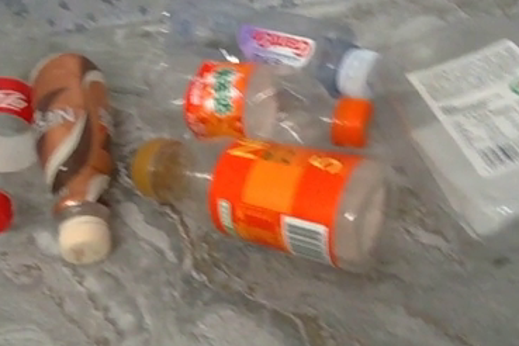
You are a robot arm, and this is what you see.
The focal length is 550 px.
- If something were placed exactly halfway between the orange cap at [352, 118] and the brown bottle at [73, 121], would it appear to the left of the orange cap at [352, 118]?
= yes
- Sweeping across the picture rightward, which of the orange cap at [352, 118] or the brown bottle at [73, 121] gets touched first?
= the brown bottle
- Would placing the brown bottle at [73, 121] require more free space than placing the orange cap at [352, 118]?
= yes
